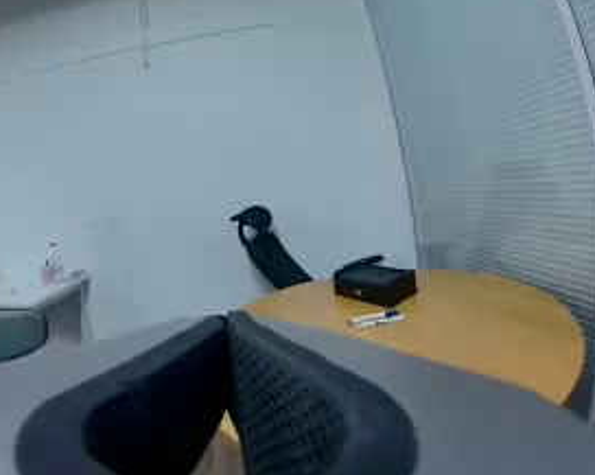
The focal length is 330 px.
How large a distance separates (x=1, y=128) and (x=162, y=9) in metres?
1.530

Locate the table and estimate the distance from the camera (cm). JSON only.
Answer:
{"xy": [484, 327], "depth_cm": 90.7}

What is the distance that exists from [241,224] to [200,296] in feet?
2.016

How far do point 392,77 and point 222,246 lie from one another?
4.766 feet

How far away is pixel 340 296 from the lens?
4.335 ft

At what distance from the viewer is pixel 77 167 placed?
187.0 cm

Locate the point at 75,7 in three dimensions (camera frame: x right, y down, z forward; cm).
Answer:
(-159.4, -163.0, 166.3)

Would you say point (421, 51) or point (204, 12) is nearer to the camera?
point (421, 51)

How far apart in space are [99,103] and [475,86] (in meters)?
2.163

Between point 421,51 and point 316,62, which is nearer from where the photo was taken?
point 421,51

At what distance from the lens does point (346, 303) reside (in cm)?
124.9

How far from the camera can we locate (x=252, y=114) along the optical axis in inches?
78.21

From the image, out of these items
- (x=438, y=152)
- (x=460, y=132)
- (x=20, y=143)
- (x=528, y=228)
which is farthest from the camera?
(x=20, y=143)

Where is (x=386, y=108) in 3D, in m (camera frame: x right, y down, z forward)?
(0.566, -0.759, 1.937)

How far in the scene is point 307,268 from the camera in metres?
2.183

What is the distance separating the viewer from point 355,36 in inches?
78.46

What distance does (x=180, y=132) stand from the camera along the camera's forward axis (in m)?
1.938

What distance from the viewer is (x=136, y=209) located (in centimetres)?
197.4
